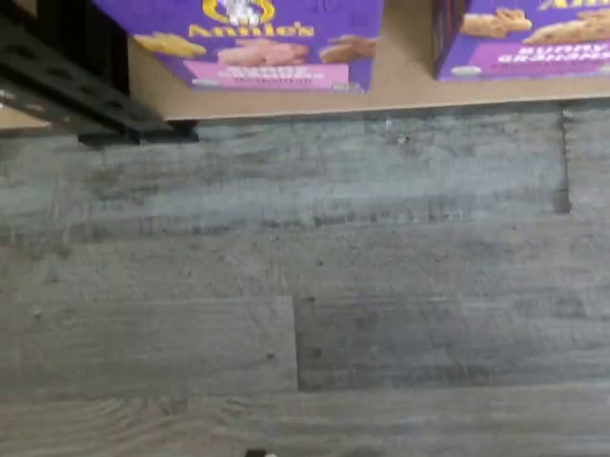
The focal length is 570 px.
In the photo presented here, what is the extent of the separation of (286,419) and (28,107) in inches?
12.75

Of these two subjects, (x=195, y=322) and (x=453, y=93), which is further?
(x=195, y=322)

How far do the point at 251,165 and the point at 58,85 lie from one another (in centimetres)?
19.9

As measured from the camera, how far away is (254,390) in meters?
0.513

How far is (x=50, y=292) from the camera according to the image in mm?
532

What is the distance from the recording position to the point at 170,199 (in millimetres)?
524

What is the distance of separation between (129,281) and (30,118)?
16.0 centimetres

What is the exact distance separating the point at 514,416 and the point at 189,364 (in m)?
0.286

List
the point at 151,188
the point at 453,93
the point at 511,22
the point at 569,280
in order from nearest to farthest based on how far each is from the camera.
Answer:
1. the point at 511,22
2. the point at 453,93
3. the point at 569,280
4. the point at 151,188

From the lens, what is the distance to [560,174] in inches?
19.43

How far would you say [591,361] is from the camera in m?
0.487

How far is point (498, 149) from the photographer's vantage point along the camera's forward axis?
0.499m

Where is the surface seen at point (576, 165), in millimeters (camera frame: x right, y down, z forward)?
(224, -63, 493)

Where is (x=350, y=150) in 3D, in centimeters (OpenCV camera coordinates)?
(3.3, -7.8, 51.1)

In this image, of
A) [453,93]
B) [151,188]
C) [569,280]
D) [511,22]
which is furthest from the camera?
[151,188]

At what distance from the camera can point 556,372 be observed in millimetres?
489

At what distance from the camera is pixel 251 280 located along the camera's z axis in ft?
1.691

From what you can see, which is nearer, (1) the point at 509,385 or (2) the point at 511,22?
(2) the point at 511,22

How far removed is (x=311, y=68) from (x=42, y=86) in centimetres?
16.9

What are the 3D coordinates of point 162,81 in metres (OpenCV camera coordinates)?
(-0.118, -0.123, 0.452)

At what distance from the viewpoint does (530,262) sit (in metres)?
0.493

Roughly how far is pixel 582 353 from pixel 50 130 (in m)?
0.511

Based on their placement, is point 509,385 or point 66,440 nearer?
point 509,385
